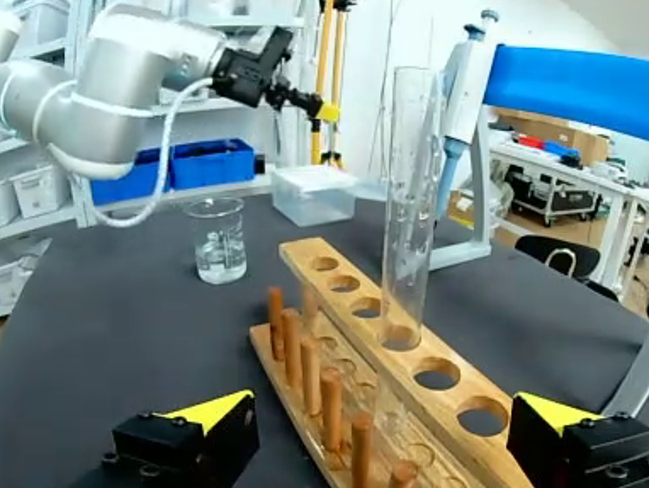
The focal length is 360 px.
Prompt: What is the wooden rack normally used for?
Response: Holding test tubes upright

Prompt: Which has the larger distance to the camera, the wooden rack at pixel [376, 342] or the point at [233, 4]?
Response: point at [233, 4]

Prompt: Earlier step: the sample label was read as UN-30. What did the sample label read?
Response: UN-30

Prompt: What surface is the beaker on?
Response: It is on a dark grey tabletop.

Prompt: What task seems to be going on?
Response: Robotic lab work with a test tube

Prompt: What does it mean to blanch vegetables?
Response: Boil briefly, then chill in ice water

